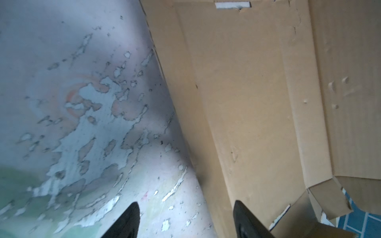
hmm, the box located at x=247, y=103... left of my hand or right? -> right
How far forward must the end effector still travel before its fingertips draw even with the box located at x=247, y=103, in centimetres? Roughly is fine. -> 9 cm
